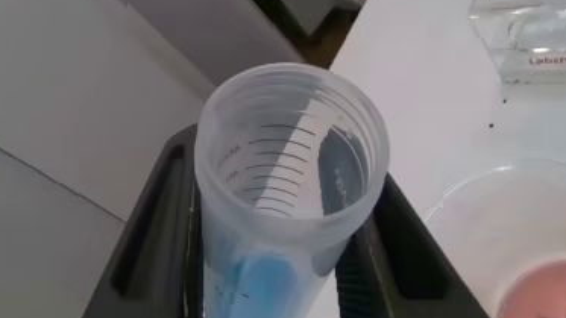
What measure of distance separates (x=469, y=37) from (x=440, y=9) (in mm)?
49

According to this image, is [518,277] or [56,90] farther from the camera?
[56,90]

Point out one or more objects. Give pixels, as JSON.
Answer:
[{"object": "beaker", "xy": [559, 289]}]

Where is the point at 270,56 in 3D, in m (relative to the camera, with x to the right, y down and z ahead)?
(-0.033, -0.251, 1.210)

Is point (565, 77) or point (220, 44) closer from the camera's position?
point (565, 77)

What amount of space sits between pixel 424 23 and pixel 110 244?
0.933 m

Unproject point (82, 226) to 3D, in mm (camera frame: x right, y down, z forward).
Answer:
(-466, 157, 1090)

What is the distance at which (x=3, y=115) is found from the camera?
0.900m

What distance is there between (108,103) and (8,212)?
0.339 metres

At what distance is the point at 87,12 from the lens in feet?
2.529

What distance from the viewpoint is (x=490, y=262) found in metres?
0.307

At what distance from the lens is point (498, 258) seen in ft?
1.007

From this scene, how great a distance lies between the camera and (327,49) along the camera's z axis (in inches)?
68.13

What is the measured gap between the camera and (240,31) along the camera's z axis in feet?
3.746

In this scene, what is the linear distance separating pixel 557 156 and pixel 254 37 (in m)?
0.920

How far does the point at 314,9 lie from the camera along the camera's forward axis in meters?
1.701

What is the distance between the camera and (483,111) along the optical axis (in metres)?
0.369

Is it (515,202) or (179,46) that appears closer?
(515,202)
